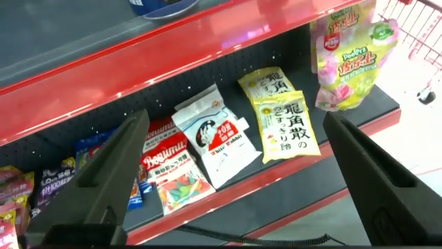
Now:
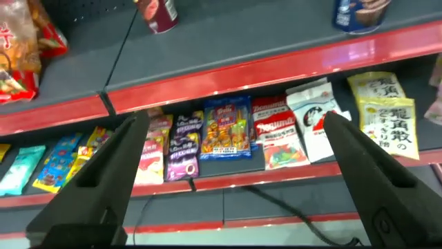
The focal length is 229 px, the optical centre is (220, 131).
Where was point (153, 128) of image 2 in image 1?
[5, 199]
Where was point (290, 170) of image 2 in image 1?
[194, 206]
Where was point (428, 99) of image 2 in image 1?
[314, 89]
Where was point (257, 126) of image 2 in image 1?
[145, 161]
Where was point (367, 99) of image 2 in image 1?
[261, 100]
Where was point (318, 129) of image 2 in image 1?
[216, 147]
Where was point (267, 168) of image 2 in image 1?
[166, 212]
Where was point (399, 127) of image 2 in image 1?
[296, 124]
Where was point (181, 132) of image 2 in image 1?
[47, 194]
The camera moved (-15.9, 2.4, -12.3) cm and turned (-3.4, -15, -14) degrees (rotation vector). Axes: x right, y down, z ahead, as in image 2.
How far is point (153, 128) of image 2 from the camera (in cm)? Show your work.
Match in image 1: (5, 199)
Lens distortion: small
With the camera's turn undone = (5, 199) rotated by (3.4, 15, 14) degrees = (92, 137)
Parallax in x = 92 - 153 = -61 px
Pixels from centre = 92 - 220 = -128 px
Depth = (focal length · move right - pixels from centre · move ahead) / parallax = (229 · (-15.9) - (-128) · (-12.3)) / (-61) = (-3641.1 - 1574.4) / (-61) = -5215.5 / (-61) = 85.5 cm
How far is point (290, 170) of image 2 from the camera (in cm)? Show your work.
Match in image 1: (194, 206)
Lens distortion: small
With the camera's turn undone = (194, 206) rotated by (3.4, 15, 14) degrees = (238, 190)
Parallax in x = 238 - 290 = -52 px
Pixels from centre = 238 - 220 = 18 px
Depth = (focal length · move right - pixels from centre · move ahead) / parallax = (229 · (-15.9) - 18 · (-12.3)) / (-52) = (-3641.1 - (-221.4)) / (-52) = -3419.7 / (-52) = 65.8 cm
